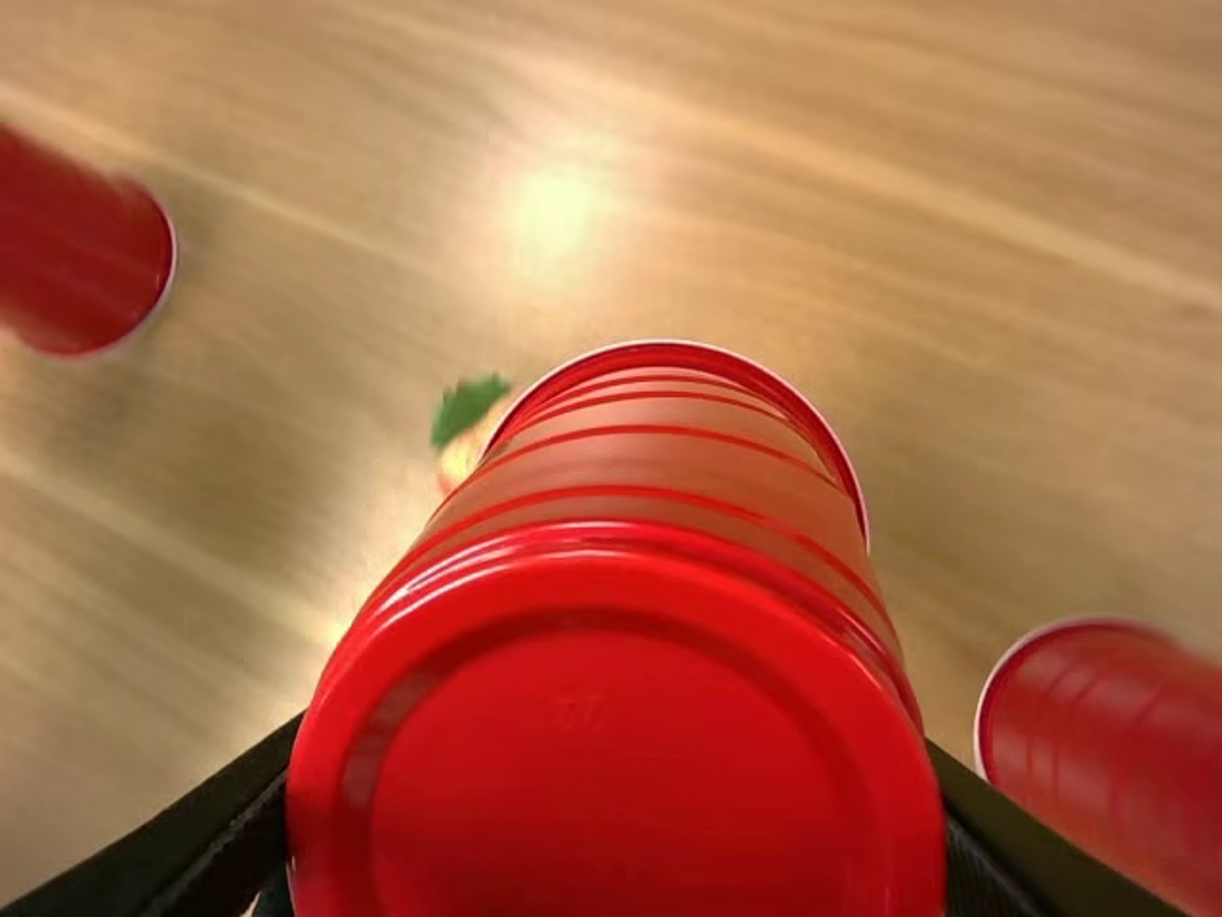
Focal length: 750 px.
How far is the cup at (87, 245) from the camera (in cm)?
34.0
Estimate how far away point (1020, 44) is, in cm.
31.8
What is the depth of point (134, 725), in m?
0.326
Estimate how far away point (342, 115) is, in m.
0.356
